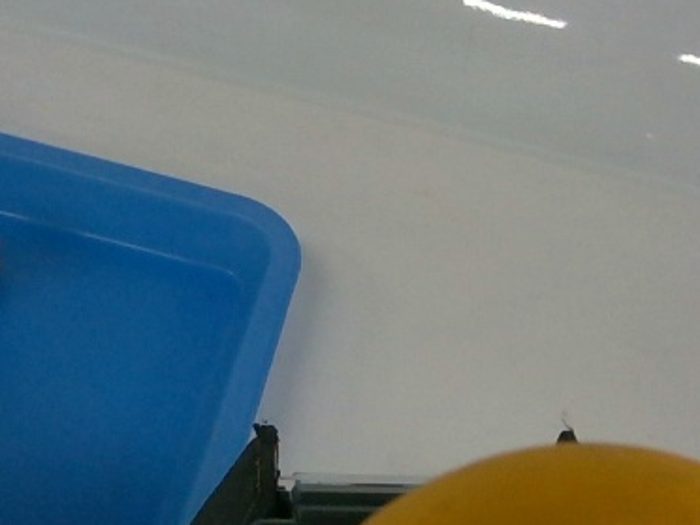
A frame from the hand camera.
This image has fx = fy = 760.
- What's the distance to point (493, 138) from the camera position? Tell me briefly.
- Around 48.7 centimetres.
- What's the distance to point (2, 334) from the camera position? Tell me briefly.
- Around 30.3 centimetres.
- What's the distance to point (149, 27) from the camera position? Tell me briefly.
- Around 46.8 centimetres.
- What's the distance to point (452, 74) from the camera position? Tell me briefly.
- Around 47.1 centimetres.
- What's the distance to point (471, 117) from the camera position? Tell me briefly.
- Around 48.3 centimetres.
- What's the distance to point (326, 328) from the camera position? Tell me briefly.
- Around 34.3 centimetres.
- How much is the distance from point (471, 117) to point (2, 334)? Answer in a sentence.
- I get 30.6 centimetres.
